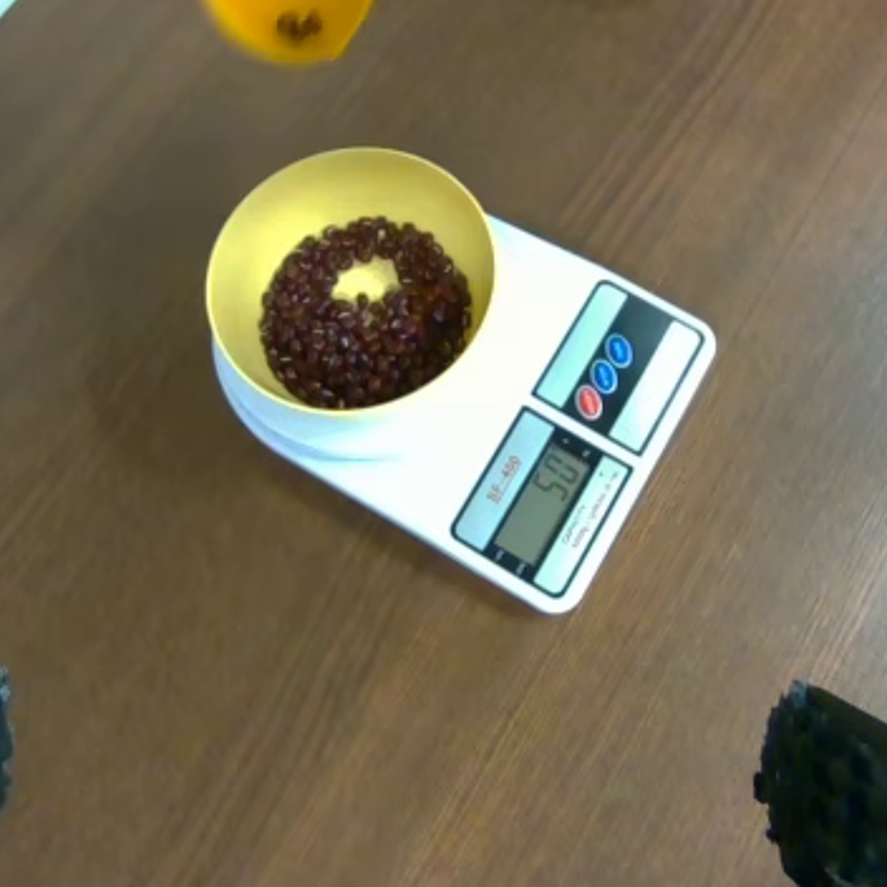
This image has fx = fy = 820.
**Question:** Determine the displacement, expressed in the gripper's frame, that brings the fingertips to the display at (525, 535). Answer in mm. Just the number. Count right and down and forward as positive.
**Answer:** (54, 122, 228)

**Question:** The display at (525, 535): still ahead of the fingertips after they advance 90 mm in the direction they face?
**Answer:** Yes

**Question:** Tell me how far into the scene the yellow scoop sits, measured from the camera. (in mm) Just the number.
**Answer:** 303

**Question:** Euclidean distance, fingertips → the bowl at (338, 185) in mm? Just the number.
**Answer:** 303

